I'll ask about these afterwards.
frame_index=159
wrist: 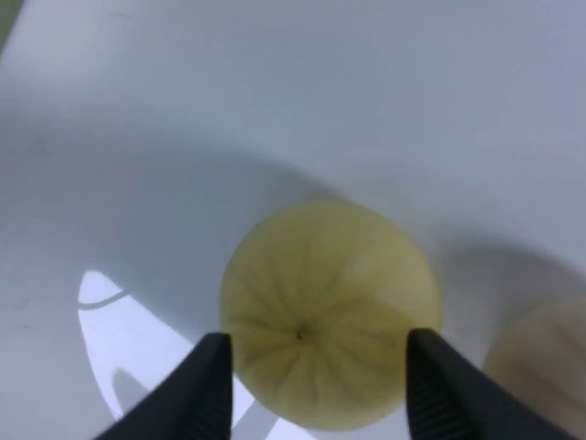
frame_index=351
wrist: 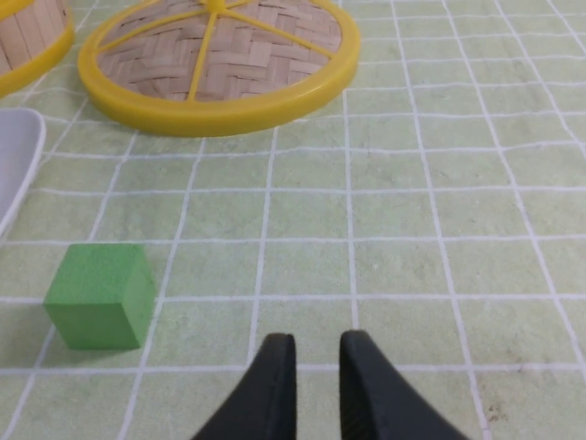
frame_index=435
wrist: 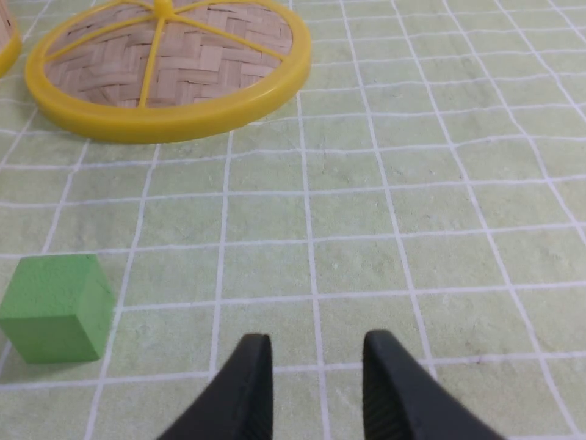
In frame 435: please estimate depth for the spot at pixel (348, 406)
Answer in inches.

9.0 inches

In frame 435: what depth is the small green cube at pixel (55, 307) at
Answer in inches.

8.9 inches

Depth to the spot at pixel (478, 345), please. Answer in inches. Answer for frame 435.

9.9 inches

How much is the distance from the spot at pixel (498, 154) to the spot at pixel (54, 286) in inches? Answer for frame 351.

10.7 inches

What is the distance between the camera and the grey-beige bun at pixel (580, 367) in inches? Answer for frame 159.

4.6 inches

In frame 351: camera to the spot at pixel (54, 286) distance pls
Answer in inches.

9.3 inches

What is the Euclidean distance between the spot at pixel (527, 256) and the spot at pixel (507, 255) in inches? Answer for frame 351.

0.4 inches

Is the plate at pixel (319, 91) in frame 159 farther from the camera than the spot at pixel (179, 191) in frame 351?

no

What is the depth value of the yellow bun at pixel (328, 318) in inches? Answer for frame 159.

4.8 inches

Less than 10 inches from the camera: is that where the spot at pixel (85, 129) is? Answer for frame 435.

no

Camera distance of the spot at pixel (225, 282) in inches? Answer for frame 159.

5.3 inches

